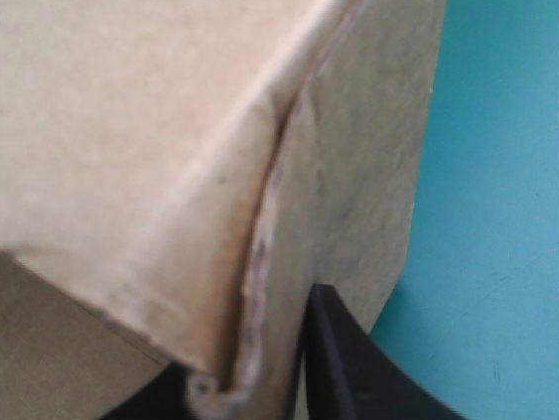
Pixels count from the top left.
Question: what depth is the surface at x=523, y=410 at
Answer: Along the camera's viewing axis, the surface at x=523, y=410 is 215 mm out.

Question: How far into the scene is the surface at x=507, y=41, counting from the camera?
Answer: The z-distance from the camera to the surface at x=507, y=41 is 314 mm.

Question: For the surface at x=5, y=247 and the surface at x=528, y=344, which is farther from the camera?
Answer: Of the surface at x=5, y=247 and the surface at x=528, y=344, the more distant from the viewpoint is the surface at x=528, y=344.

Question: Tell me how far into the scene the surface at x=70, y=99 sits, measured from the camera.
Answer: The range from the camera to the surface at x=70, y=99 is 77 mm.

